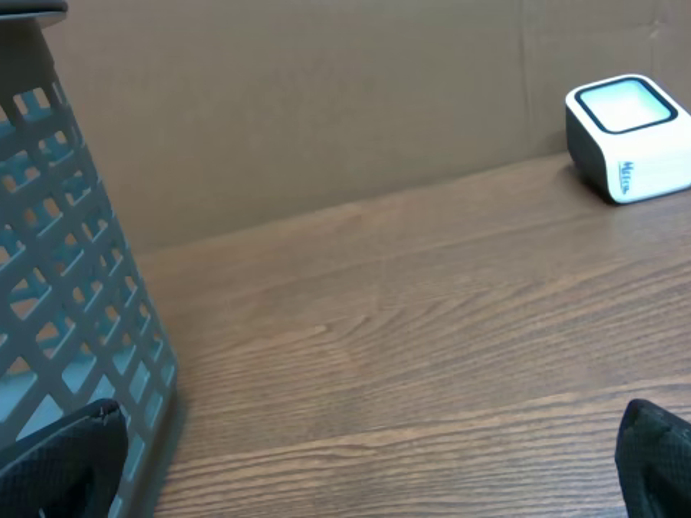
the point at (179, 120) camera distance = 61 centimetres
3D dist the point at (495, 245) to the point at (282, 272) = 23 centimetres
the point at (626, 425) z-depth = 8 centimetres
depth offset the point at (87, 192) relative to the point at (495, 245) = -17 centimetres
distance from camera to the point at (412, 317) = 39 centimetres
